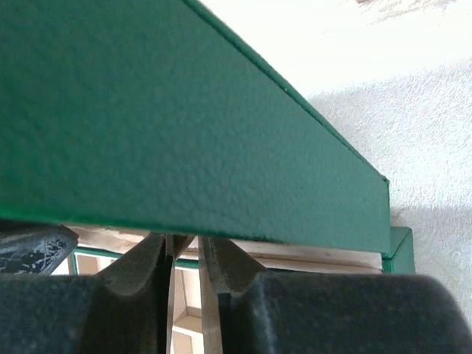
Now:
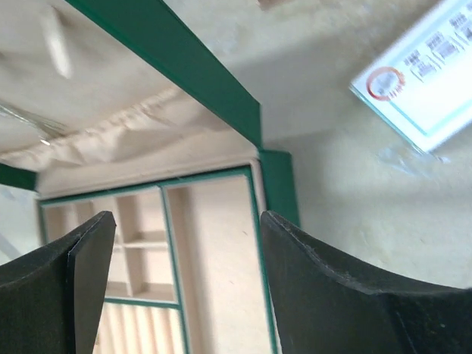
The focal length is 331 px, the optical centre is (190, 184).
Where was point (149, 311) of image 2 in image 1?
out of view
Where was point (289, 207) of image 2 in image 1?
hidden
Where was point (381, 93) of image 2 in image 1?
out of view
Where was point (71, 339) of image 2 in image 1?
on the gripper
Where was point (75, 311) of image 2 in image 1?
on the gripper
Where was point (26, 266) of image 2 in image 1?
on the gripper
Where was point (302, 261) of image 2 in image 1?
on the gripper
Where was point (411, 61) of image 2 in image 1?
out of view
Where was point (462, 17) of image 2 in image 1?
out of view
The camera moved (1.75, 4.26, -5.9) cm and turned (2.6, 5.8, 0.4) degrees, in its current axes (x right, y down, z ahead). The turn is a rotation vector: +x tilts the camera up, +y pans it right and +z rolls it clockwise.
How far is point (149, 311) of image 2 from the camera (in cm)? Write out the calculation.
Same point in image 1: out of view, so can't triangulate
Estimated depth: about 26.2 cm
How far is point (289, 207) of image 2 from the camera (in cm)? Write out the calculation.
Same point in image 1: hidden, so can't triangulate
Estimated depth: about 22.4 cm
